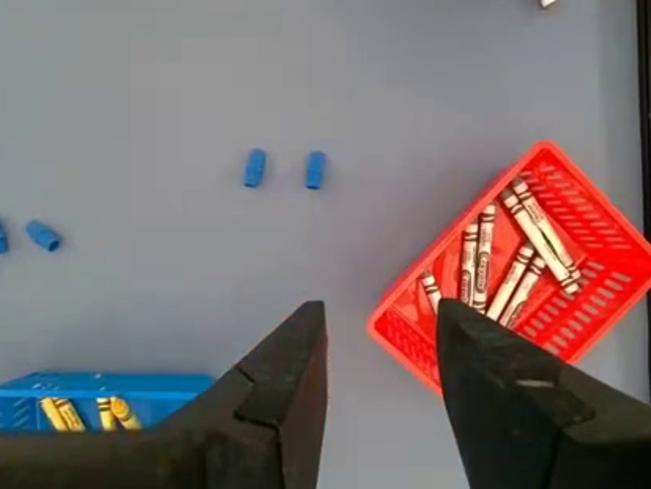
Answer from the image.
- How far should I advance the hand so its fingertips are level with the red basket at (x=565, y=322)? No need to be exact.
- Approx. 20 centimetres
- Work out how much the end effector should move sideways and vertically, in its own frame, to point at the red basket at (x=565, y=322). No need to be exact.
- Right 14 centimetres; down 11 centimetres
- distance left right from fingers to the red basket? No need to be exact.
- Right 14 centimetres
